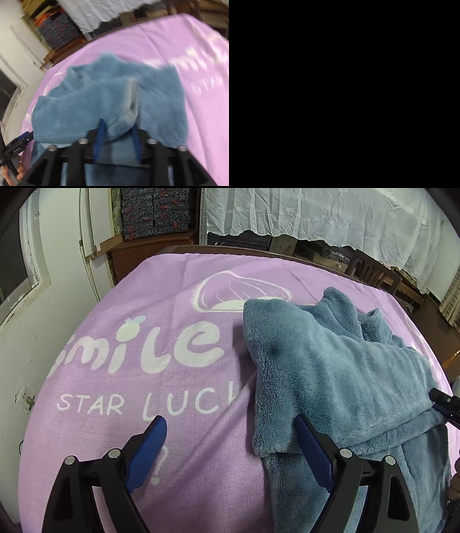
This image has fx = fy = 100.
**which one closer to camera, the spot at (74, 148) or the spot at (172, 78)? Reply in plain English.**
Of the spot at (74, 148) and the spot at (172, 78), nearest the camera position is the spot at (74, 148).

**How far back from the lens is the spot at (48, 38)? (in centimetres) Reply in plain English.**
The camera depth at the spot at (48, 38) is 109.7cm.

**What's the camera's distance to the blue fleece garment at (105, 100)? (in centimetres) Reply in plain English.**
The camera is separated from the blue fleece garment at (105, 100) by 15.2cm.

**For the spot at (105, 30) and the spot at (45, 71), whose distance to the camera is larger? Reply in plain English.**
From the camera's viewpoint, the farther of the spot at (105, 30) and the spot at (45, 71) is the spot at (45, 71).

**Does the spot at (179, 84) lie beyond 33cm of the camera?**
No.

